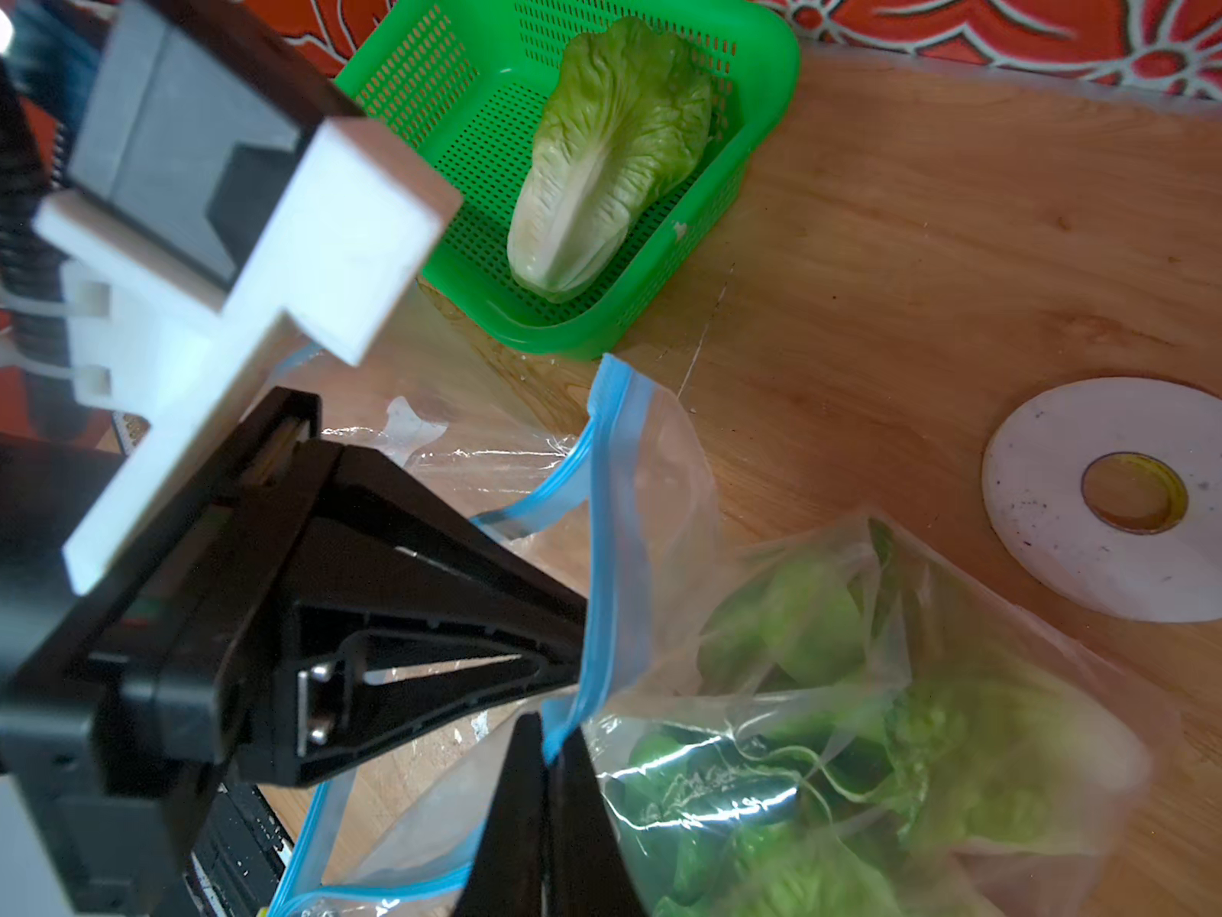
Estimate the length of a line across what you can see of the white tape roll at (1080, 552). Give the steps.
True span ≈ 12.1 cm
Edge pixels: (1139, 378), (1139, 619)
Span in pixels = 619 - 378 = 241 px
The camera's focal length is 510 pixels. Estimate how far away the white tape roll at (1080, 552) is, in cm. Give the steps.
Distance from the camera = focal length × true span / span in pixels = 510 × 12.1 / 241 = 25.6 cm
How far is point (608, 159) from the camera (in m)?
0.362
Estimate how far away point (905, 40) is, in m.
0.414
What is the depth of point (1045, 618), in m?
0.273
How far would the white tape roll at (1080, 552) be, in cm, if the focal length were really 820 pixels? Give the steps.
Distance from the camera = focal length × true span / span in pixels = 820 × 12.1 / 241 = 41.2 cm
